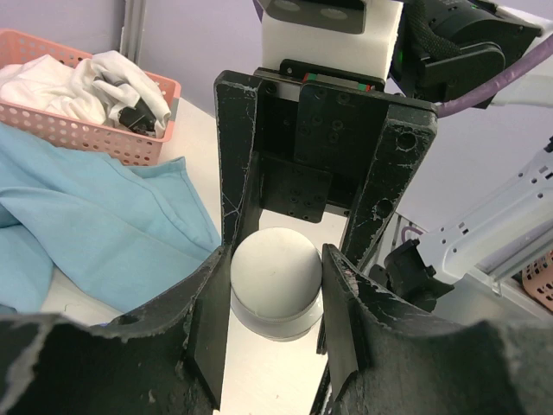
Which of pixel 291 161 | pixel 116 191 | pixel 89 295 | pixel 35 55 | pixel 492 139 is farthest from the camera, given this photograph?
pixel 492 139

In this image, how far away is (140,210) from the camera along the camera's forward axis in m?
0.47

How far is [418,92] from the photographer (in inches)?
8.49

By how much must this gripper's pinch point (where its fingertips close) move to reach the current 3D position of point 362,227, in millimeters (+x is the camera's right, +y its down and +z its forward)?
(41, -9, 12)

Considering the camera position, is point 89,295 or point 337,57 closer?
point 337,57

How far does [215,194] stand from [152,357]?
22.00 inches

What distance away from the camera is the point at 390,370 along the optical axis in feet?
0.18

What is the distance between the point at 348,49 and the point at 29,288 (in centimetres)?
39.4

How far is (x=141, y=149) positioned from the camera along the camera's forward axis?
52.1 centimetres

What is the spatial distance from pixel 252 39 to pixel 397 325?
754 mm

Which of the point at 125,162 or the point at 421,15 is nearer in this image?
the point at 421,15

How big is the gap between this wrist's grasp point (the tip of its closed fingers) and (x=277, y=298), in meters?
0.02

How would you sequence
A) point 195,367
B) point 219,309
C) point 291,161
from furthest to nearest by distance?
1. point 291,161
2. point 219,309
3. point 195,367

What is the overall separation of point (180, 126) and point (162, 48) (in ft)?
0.81

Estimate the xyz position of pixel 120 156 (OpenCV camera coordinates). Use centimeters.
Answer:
(-25.2, -7.8, 52.4)

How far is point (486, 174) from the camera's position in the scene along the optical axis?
673 millimetres

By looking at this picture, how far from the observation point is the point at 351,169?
0.575 feet

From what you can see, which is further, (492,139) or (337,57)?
(492,139)

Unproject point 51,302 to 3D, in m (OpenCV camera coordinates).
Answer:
(-0.259, 0.107, 0.376)

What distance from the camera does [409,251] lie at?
46.7 centimetres

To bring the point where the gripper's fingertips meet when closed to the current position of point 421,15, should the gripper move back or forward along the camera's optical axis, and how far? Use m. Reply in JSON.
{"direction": "forward", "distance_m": 0.050}

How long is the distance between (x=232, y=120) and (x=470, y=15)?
0.539 feet

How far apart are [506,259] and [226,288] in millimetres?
795

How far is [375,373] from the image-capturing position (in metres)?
0.06

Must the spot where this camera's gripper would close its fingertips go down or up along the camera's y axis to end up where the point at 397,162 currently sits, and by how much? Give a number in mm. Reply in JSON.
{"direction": "up", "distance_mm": 38}

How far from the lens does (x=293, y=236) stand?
0.473 feet

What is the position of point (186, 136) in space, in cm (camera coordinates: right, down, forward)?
(-19.4, -14.4, 68.3)
